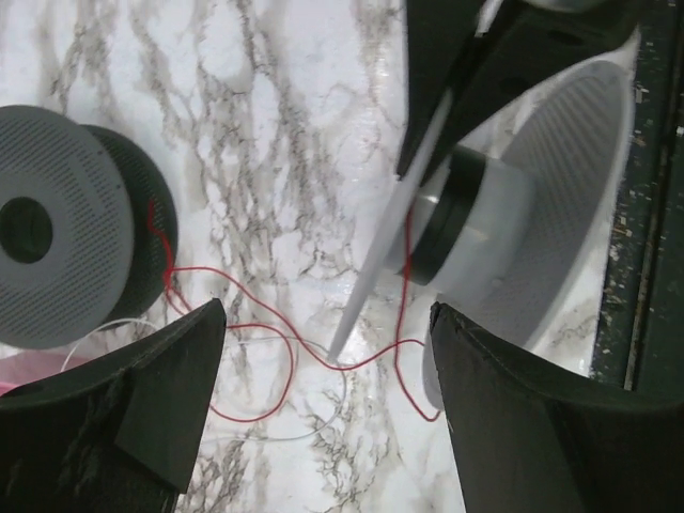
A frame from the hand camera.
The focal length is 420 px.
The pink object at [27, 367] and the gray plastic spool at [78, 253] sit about 13.7 centimetres from each other.
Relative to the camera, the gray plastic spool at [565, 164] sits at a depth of 18.2 centimetres.
